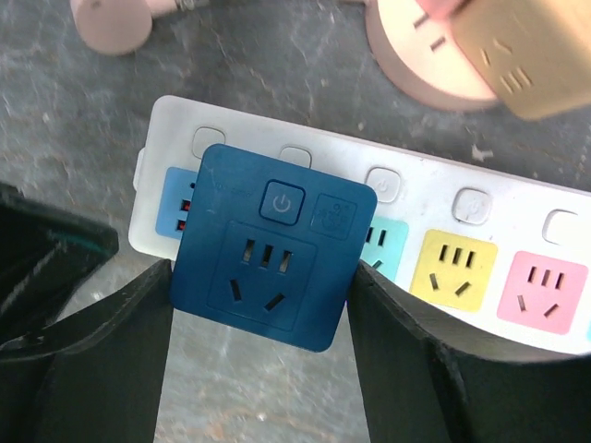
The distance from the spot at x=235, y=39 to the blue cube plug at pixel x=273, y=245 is 13.6 cm.
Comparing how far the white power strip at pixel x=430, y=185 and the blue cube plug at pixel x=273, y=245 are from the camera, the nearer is the blue cube plug.
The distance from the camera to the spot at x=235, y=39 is 21.3 cm.
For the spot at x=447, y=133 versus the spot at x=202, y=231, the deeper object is the spot at x=447, y=133.
